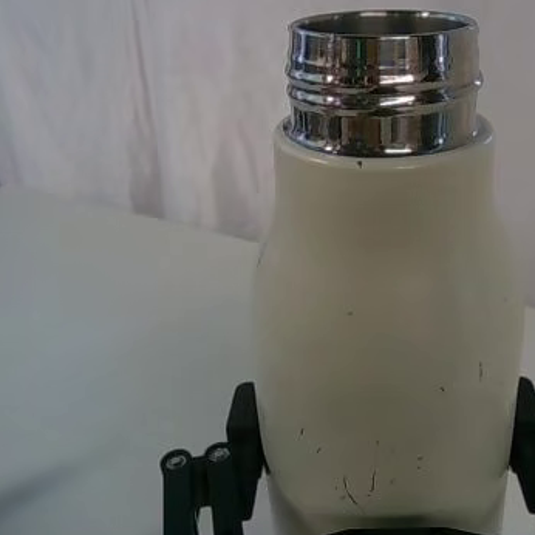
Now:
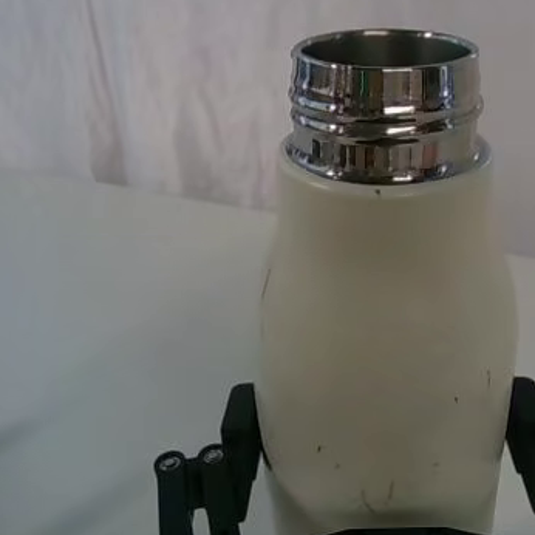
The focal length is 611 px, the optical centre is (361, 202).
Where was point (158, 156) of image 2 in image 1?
[194, 190]
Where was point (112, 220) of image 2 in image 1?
[149, 255]
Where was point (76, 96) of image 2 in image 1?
[118, 128]
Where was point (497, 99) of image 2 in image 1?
[532, 158]
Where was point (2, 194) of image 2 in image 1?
[44, 221]
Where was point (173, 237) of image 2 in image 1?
[209, 276]
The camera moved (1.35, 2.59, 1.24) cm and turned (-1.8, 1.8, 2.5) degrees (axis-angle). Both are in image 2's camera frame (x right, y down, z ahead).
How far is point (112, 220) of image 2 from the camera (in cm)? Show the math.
Match in image 1: (149, 255)
Lens distortion: small
With the camera's turn undone = (149, 255) rotated by (1.8, -1.8, -2.5) degrees = (130, 246)
Disparity in y = 246 − 220 = 26 px
Pixels from centre = 246 − 202 = 44 px
Depth = (focal length × move down − pixels from centre × move ahead) ÷ disparity = (611 × 2.59 − 44 × 1.24) ÷ 26 = (1582.49 − 54.56) ÷ 26 = 1527.93 ÷ 26 = 58.8 cm
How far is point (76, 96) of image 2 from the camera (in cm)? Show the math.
Match in image 1: (118, 128)
Lens distortion: small
With the camera's turn undone = (118, 128) rotated by (1.8, -1.8, -2.5) degrees = (91, 119)
Disparity in y = 119 − 96 = 23 px
Pixels from centre = 119 − 202 = -83 px
Depth = (focal length × move down − pixels from centre × move ahead) ÷ disparity = (611 × 2.59 − (-83) × 1.24) ÷ 23 = (1582.49 − (-102.92)) ÷ 23 = 1685.41 ÷ 23 = 73.3 cm
